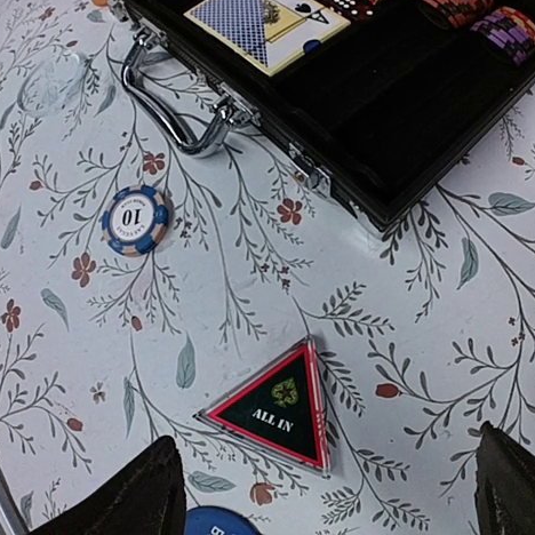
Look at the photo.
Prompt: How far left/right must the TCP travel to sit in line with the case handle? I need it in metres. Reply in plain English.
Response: In the left-right direction, the case handle is displaced from the claw by 0.051 m left.

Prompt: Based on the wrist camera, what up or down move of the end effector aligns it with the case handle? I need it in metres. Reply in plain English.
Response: The gripper's vertical error to the case handle, expressed in its own frame, is 0.072 m up.

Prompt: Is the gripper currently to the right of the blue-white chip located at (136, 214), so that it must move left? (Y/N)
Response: Y

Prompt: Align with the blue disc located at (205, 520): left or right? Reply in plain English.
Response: To center on the blue disc located at (205, 520), the arm must translate left.

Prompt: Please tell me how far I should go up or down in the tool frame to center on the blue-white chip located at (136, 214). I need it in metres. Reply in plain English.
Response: Measured in the wrist cam image, the blue-white chip located at (136, 214)'s vertical distance from the end effector's aim line is 0.026 m up.

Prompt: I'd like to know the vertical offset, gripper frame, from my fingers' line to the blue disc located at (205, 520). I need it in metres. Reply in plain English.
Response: The vertical component of the blue disc located at (205, 520)'s offset from the gripper axis, in the wrist image, is 0.098 m down.

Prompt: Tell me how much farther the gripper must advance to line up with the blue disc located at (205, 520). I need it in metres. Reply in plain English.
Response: In the pointing direction, the distance still to close between the jaws and the blue disc located at (205, 520) is 0.025 m.

